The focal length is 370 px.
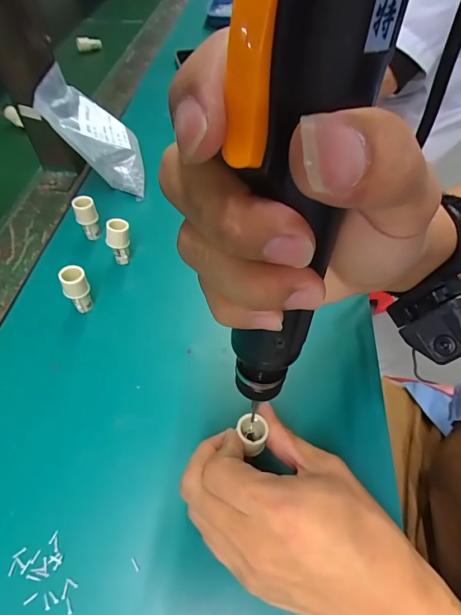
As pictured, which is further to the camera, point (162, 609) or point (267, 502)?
point (162, 609)

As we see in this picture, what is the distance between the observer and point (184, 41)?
670mm

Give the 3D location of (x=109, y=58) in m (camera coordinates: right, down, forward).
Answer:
(-0.236, -0.487, 0.733)

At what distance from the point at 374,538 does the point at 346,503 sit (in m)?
0.02

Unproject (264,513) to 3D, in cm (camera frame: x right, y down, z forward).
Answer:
(1.5, 9.4, 17.1)

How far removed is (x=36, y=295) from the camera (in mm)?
326

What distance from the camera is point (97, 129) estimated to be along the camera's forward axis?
388mm

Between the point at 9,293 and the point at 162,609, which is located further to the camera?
the point at 9,293

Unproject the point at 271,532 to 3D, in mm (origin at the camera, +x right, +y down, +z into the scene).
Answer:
(19, 101, 169)

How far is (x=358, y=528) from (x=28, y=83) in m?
0.43

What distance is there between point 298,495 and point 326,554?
0.03 m

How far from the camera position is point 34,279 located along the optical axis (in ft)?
1.09

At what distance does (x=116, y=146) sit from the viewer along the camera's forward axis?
0.38 metres

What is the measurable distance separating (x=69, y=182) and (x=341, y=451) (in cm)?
38.8

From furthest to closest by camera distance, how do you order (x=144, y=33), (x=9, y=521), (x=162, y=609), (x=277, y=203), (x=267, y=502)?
(x=144, y=33) → (x=9, y=521) → (x=162, y=609) → (x=267, y=502) → (x=277, y=203)

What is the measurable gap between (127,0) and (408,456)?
1.25m

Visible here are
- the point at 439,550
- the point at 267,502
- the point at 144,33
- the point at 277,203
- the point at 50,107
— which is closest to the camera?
the point at 277,203

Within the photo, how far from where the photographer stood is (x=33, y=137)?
0.40 meters

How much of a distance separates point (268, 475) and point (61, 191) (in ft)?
1.21

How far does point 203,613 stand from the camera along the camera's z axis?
0.657ft

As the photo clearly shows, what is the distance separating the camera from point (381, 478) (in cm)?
23.8

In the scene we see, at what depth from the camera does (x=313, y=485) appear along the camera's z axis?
18.3 centimetres

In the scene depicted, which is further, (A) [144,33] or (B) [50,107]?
(A) [144,33]
